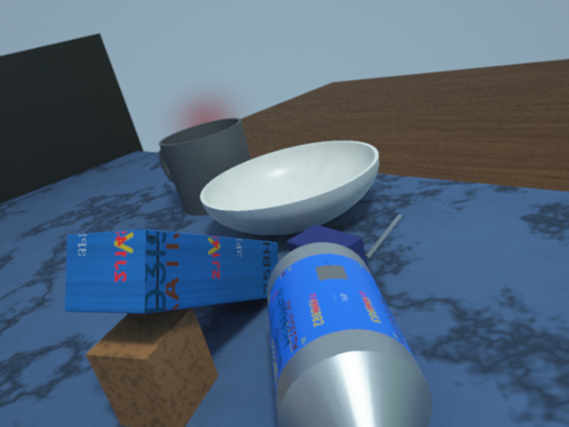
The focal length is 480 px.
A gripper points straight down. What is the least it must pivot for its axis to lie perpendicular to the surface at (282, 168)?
56°
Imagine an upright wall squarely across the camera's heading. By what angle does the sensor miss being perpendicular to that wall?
68°
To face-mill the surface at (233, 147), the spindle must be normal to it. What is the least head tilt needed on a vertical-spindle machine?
89°
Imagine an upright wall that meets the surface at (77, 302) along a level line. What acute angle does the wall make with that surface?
32°
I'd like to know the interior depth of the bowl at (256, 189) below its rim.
2 inches
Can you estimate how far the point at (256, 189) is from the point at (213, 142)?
3 inches
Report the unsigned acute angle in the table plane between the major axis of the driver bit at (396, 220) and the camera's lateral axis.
57°
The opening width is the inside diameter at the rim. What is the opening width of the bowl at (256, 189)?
7 inches
